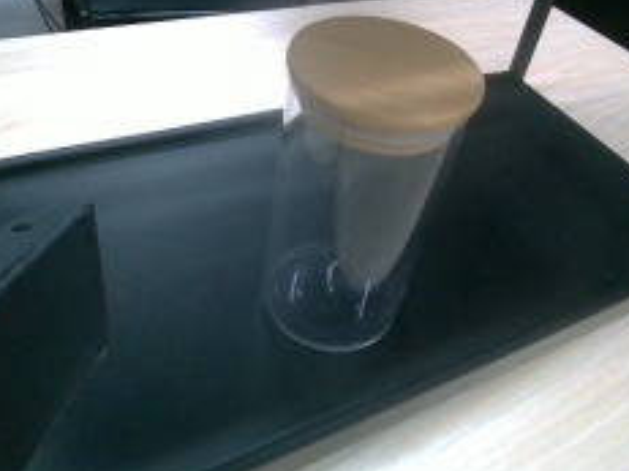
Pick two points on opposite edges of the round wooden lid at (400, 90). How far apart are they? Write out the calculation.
Actual size ≈ 6.2 cm
Edge pixels: (288, 62), (475, 109)
Apparent size = √((475 − 288)² + (109 − 62)²) = 193 px
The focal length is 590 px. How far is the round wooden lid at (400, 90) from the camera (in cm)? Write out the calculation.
Depth = focal length × actual size / apparent size = 590 × 6.2 / 193 = 19.0 cm
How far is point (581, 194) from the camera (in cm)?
36.9
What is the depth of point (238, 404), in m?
0.233
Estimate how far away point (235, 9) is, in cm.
110.6
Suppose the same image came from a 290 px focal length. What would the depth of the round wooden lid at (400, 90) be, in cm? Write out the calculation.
Depth = focal length × actual size / apparent size = 290 × 6.2 / 193 = 9.3 cm
